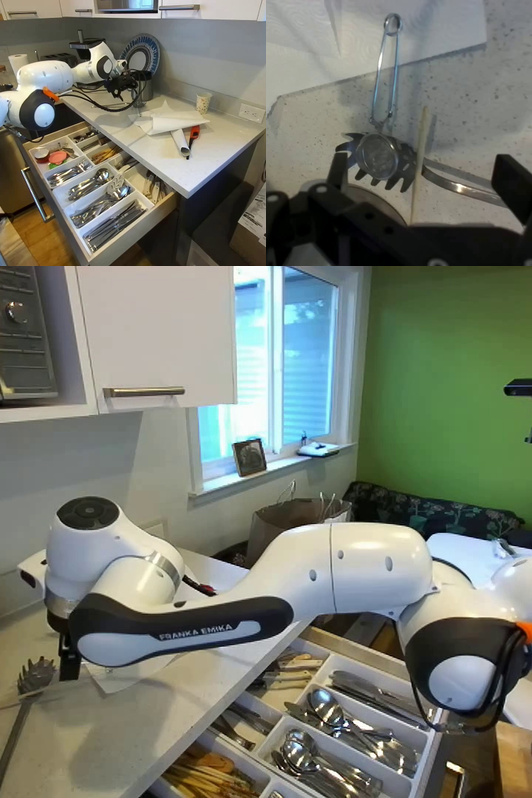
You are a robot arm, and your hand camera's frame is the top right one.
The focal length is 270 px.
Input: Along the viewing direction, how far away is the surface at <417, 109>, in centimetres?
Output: Approximately 26.4 cm.
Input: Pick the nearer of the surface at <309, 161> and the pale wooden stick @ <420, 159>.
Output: The nearer one is the pale wooden stick @ <420, 159>.
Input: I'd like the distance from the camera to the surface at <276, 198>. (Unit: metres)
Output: Somewhere near 0.102 m.
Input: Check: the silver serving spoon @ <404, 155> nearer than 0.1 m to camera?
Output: No
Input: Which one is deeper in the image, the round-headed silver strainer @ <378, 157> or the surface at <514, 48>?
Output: That would be the round-headed silver strainer @ <378, 157>.
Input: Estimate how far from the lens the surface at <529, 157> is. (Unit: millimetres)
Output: Around 253 mm.
